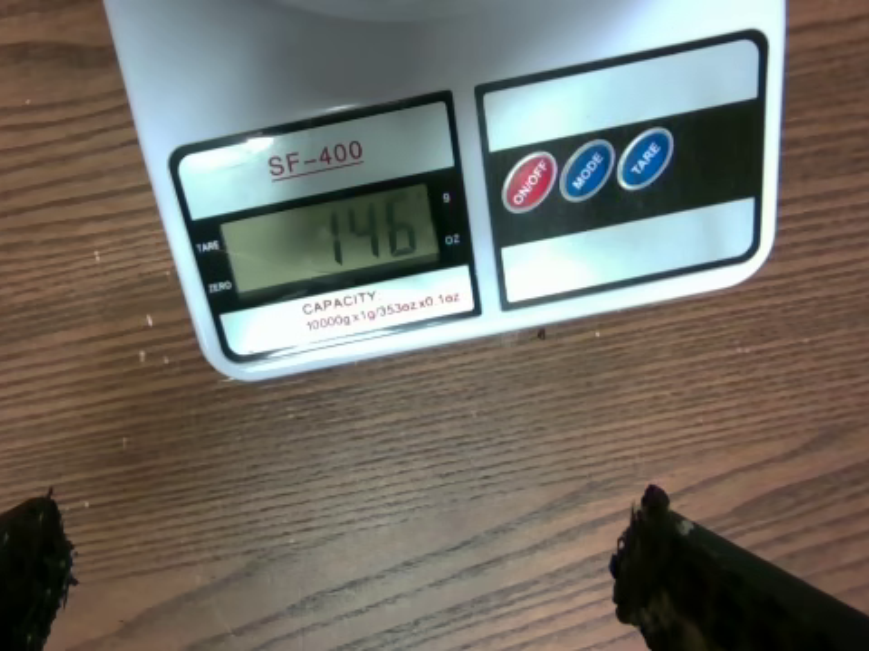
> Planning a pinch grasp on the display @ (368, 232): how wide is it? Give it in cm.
1.8 centimetres.
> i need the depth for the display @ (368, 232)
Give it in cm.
14.7 centimetres.
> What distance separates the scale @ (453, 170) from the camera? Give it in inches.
5.6 inches.
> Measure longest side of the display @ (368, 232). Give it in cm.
5.1 centimetres.
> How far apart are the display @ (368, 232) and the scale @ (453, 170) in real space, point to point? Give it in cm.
2.5 centimetres.
